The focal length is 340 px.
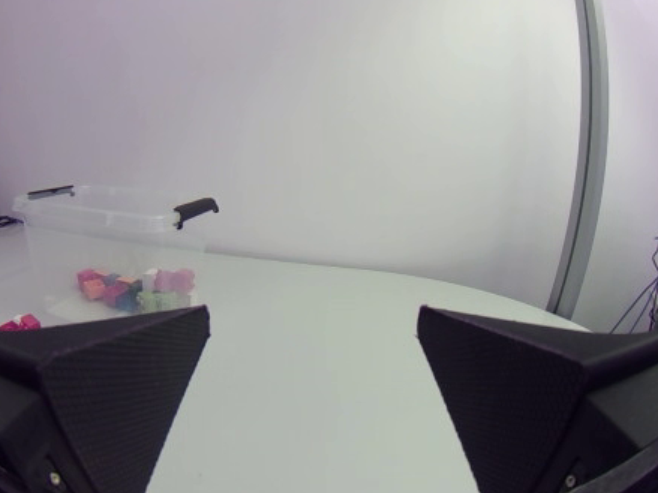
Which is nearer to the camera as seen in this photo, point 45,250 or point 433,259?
point 45,250

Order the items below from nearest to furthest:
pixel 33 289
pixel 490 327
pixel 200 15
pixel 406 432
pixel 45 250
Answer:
1. pixel 490 327
2. pixel 406 432
3. pixel 45 250
4. pixel 33 289
5. pixel 200 15

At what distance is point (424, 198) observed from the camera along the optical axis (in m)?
0.793

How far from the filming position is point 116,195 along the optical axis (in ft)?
1.626

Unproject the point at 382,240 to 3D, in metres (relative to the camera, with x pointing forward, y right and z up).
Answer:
(0.817, 0.130, 0.014)

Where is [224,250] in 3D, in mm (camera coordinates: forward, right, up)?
(816, -259, -13)

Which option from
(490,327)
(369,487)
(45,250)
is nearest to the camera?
(490,327)

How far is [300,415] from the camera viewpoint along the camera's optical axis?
12.59 inches

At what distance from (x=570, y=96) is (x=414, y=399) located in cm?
90.7

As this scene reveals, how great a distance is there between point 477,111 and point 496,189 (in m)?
0.203

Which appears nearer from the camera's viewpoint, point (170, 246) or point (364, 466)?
point (364, 466)

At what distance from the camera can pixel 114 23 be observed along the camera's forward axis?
640 mm

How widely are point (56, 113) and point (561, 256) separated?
1.371 metres

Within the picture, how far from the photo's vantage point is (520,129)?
74.7 centimetres

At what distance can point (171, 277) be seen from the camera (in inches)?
15.15

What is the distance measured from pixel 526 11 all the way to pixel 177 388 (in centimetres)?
106.8

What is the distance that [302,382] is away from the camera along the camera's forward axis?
37.5 centimetres

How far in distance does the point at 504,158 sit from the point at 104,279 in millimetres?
875

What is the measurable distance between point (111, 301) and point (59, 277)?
10.1cm

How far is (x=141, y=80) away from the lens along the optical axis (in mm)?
695

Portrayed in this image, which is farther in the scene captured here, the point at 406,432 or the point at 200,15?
the point at 200,15

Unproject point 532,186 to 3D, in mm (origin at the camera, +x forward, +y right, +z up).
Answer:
(786, 546, 152)

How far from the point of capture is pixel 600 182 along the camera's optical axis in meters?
0.527
